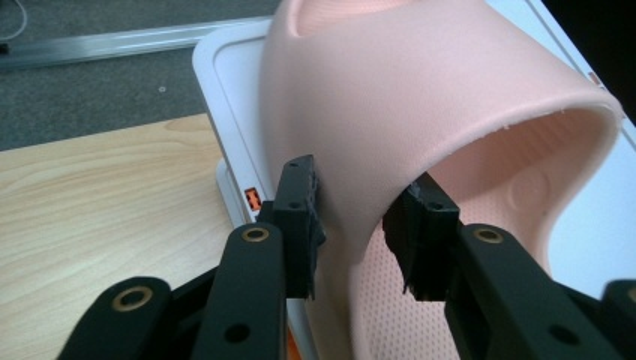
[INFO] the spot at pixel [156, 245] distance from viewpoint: 28 cm
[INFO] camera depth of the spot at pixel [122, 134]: 31 cm
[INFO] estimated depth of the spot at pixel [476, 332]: 7 cm
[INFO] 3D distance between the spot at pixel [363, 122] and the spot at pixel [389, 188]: 2 cm
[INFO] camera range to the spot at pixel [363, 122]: 10 cm
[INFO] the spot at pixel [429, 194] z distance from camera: 8 cm
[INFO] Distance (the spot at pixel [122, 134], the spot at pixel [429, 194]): 32 cm
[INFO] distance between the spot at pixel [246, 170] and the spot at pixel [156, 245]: 19 cm
